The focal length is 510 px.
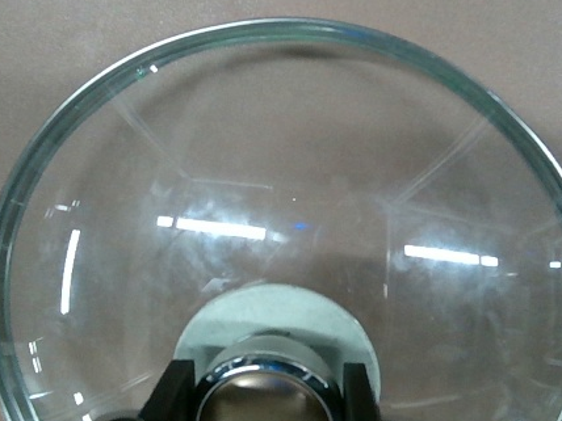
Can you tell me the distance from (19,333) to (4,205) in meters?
0.061

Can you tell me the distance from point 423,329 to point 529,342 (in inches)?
1.68

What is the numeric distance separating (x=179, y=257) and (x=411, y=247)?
96 mm

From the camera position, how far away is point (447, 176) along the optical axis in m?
0.199

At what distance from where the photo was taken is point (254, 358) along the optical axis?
134mm

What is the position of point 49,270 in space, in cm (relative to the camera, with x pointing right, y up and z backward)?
(-9.7, -2.5, -21.6)

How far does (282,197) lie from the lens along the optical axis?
0.206m

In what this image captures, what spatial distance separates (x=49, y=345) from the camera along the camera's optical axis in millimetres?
220

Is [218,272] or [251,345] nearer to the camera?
[251,345]

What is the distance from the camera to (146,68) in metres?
0.198

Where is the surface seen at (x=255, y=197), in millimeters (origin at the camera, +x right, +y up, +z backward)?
(-10, 5, -207)

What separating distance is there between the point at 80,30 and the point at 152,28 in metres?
0.031

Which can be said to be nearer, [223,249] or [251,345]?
[251,345]

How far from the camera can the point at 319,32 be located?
0.633ft

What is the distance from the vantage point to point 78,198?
211 mm

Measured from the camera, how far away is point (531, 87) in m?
0.203

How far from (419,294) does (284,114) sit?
0.299 ft

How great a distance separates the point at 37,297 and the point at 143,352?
0.050 m

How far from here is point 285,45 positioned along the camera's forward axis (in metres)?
0.195

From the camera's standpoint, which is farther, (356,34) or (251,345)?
(356,34)

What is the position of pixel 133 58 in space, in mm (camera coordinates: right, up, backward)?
(-55, 57, -193)
